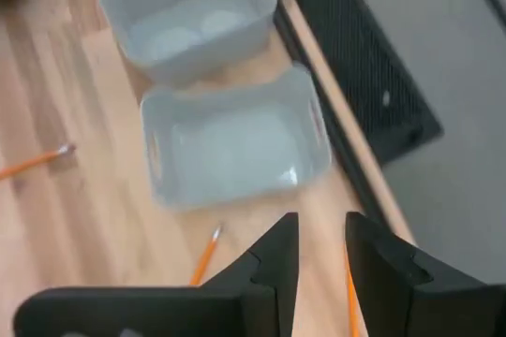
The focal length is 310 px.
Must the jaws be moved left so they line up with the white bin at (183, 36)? Yes
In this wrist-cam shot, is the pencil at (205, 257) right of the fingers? No
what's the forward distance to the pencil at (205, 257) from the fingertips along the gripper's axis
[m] 0.220 m
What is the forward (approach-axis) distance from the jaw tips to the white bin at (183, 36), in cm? 38.9 cm
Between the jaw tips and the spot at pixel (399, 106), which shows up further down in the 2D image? The jaw tips
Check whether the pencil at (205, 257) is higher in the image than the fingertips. No
